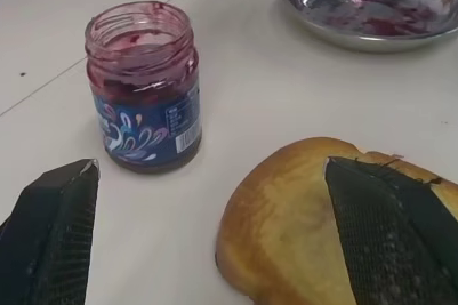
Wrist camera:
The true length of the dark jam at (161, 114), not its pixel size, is 88 millimetres.
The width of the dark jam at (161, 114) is 52 millimetres.
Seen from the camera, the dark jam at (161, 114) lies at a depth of 219 millimetres.
